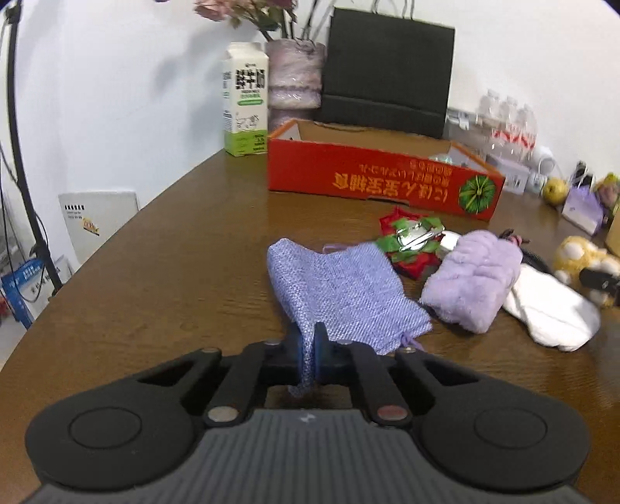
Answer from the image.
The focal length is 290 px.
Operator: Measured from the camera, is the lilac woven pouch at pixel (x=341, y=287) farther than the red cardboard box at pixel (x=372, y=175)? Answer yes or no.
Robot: No
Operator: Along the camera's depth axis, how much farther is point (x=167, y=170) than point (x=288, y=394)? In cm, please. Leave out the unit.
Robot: 58.3
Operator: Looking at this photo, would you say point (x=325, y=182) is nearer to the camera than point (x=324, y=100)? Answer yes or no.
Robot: Yes
